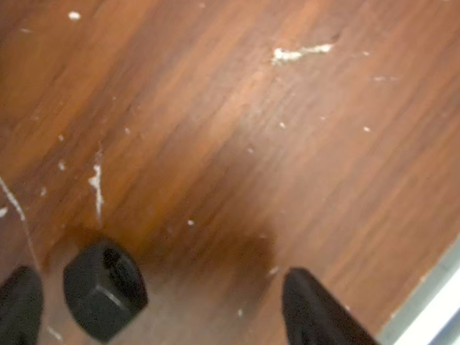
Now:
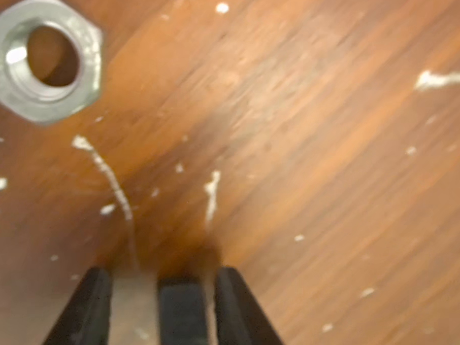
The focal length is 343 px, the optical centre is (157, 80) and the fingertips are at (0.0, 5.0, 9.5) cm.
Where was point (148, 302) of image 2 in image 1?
[56, 301]
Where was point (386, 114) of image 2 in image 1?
[249, 92]
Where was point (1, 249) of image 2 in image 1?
out of view
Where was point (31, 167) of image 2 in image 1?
out of view
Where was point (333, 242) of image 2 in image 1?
[226, 223]
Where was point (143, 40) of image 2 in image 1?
[8, 53]
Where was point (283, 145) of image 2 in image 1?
[154, 134]
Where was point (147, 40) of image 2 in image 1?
[12, 52]
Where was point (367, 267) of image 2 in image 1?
[266, 245]
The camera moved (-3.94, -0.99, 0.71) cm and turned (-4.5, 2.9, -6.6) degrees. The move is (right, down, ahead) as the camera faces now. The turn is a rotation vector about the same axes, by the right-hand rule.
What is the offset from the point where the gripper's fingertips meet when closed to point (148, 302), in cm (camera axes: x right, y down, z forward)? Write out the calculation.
In image 1: (56, 301)
Lens distortion: small
Corrected for the turn = (56, 301) rotated by (4.5, -2.9, 6.6) degrees = (19, 255)
Shift in x = 19 − 148 = -129 px
Pixels from centre = 19 − 157 = -138 px
Depth = (focal length × move right − pixels from centre × move ahead) ÷ shift = (343 × (-3.94) − (-138) × 0.71) ÷ (-129) = (-1351.42 − (-97.98)) ÷ (-129) = -1253.44 ÷ (-129) = 9.7 cm
Right of the camera ≈ -0.3 cm
Down from the camera ≈ 5.9 cm
From the fingertips = (right, down, depth) − fingertips = (-0.3, 5.9, 9.7) − (0.0, 5.0, 9.5) = (-0.3, 0.9, 0.2) cm
Between the fingers? yes
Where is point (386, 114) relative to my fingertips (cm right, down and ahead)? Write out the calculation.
In image 1: (249, 92)
Lens distortion: small
Corrected for the turn = (249, 92) rotated by (4.5, -2.9, 6.6) degrees = (230, 74)
Shift in x = 230 − 386 = -156 px
Pixels from centre = 230 − 157 = 73 px
Depth = (focal length × move right − pixels from centre × move ahead) ÷ shift = (343 × (-3.94) − 73 × 0.71) ÷ (-156) = (-1351.42 − 51.83) ÷ (-156) = -1403.25 ÷ (-156) = 9.0 cm
Right of the camera = (x − centre x) × depth ÷ focal length = (386 − 157) × 9.0 ÷ 343 = 6.0 cm
Down from the camera = (y − centre y) × depth ÷ focal length = (114 − 80) × 9.0 ÷ 343 = 0.9 cm
From the fingertips = (right, down, depth) − fingertips = (6.0, 0.9, 9.0) − (0.0, 5.0, 9.5) = (6.0, -4.1, -0.5) cm
Between the fingers? no
